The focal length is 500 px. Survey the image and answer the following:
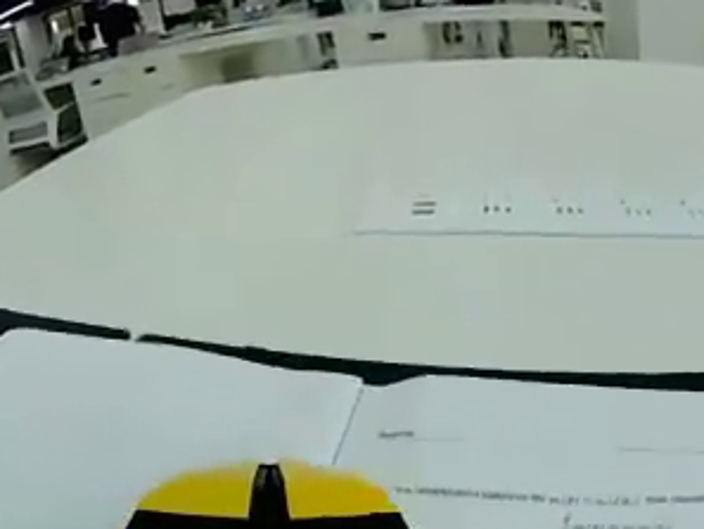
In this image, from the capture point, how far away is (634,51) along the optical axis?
2.017 meters

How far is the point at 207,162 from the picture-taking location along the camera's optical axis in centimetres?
42.0

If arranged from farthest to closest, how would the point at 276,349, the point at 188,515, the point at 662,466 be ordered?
the point at 276,349 > the point at 662,466 > the point at 188,515

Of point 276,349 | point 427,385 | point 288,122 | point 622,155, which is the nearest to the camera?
point 427,385

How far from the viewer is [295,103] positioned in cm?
60.2

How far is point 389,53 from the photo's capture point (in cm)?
196.6

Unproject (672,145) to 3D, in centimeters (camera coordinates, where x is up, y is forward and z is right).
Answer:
(8.9, 33.5, 26.2)

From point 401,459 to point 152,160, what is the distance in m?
0.429

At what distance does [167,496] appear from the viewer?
86 millimetres

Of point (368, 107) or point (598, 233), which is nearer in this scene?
point (598, 233)

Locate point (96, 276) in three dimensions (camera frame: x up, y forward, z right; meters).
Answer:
(-0.007, 0.257, -0.144)

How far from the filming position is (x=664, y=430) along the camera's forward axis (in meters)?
0.116

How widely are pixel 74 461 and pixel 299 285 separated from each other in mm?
125

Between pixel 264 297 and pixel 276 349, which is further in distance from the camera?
pixel 264 297

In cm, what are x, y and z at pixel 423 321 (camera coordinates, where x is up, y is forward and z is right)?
(-2.2, 19.2, 2.8)

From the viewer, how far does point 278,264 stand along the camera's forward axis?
0.806 feet

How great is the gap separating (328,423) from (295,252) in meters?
0.128

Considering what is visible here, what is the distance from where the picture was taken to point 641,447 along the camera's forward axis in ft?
0.370

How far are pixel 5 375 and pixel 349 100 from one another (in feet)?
1.598

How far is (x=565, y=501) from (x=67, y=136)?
3.145 m

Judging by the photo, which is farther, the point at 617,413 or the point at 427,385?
the point at 427,385

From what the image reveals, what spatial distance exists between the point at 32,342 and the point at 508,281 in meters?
0.219

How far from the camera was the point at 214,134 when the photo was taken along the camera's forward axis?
1.691 feet
